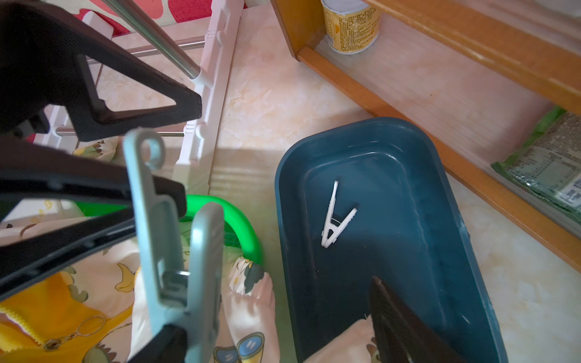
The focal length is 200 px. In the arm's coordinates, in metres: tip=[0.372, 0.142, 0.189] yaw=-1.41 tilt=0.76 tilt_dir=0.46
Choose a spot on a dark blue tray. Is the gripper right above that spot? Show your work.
Dark blue tray: pixel (404, 241)
Where the gripper would land: (330, 254)
Gap right in the picture ≈ 0.086 m
Gap up in the picture ≈ 0.016 m
Picture right, in the arm's axes = (cos(yaw), sin(yaw)) = (cos(-1.41), sin(-1.41)) = (0.160, -0.987)
Picture up, in the arm's axes = (-sin(yaw), cos(yaw)) = (0.987, 0.160)
Move = gap right × picture right + gap up × picture up = 0.086 × (0.160, -0.987) + 0.016 × (0.987, 0.160) = (0.030, -0.082) m
Target = tip + move = (0.372, 0.142) + (0.030, -0.082) = (0.402, 0.060) m
Length of the move = √(0.030² + (-0.082)²) = 0.087 m
Lined up (within 0.02 m)? 0.087 ≥ 0.02, so no
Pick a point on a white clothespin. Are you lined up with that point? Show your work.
White clothespin: pixel (327, 240)
Where the gripper would land: (330, 254)
Gap right in the picture ≈ -0.002 m
Gap up in the picture ≈ 0.017 m
Picture right, in the arm's axes = (cos(yaw), sin(yaw)) = (cos(-1.41), sin(-1.41)) = (0.160, -0.987)
Picture up, in the arm's axes = (-sin(yaw), cos(yaw)) = (0.987, 0.160)
Move = gap right × picture right + gap up × picture up = -0.002 × (0.160, -0.987) + 0.017 × (0.987, 0.160) = (0.016, 0.005) m
Target = tip + move = (0.372, 0.142) + (0.016, 0.005) = (0.388, 0.147) m
Length of the move = √(0.016² + 0.005²) = 0.017 m
Lined up (within 0.02 m)? 0.017 < 0.02, so yes
